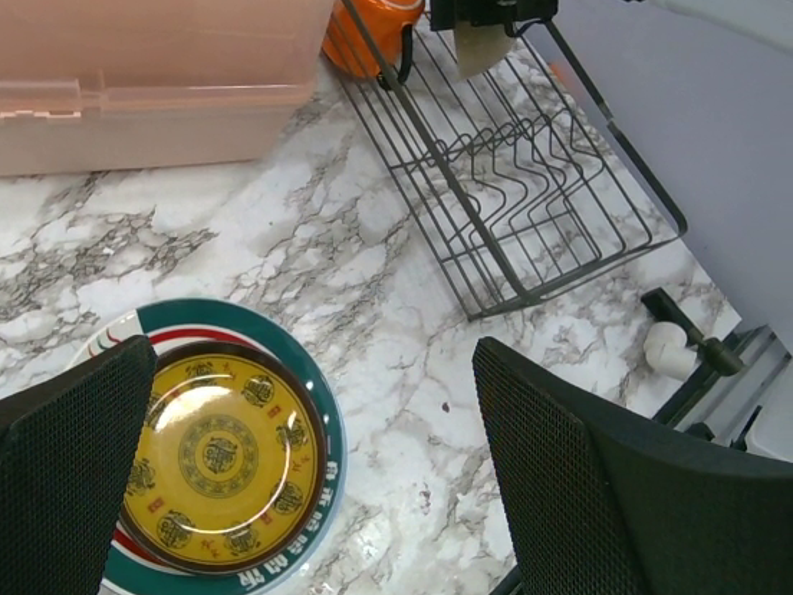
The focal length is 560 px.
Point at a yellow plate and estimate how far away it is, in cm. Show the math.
Location: (226, 480)
Edges: (203, 573), (258, 351)
Size in pixels = √((258 − 203)² + (573 − 351)²) = 229 px
Actual size ≈ 14.8 cm
Distance from the camera = focal length × actual size ÷ size in pixels = 560 × 14.8 ÷ 229 = 36.2 cm
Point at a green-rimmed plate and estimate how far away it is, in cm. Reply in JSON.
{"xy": [171, 322], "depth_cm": 39.7}
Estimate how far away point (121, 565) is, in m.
0.315
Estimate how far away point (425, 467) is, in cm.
47.9
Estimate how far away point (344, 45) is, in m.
0.572
